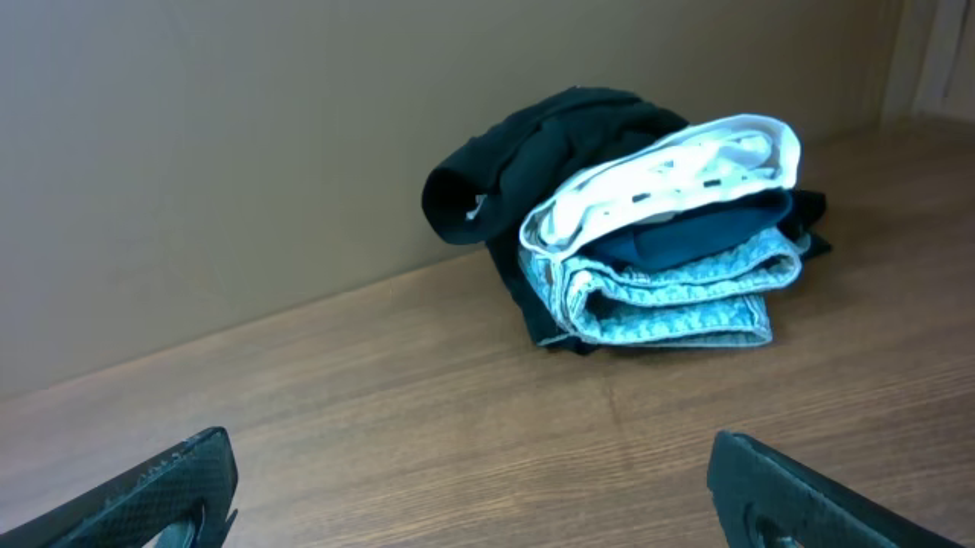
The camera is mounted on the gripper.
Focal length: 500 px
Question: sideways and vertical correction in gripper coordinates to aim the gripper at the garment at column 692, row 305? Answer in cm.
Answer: right 14.7, down 9.5

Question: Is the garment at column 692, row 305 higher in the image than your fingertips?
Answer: yes

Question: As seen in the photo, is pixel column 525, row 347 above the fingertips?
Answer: yes

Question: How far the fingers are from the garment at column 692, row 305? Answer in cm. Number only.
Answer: 29.4

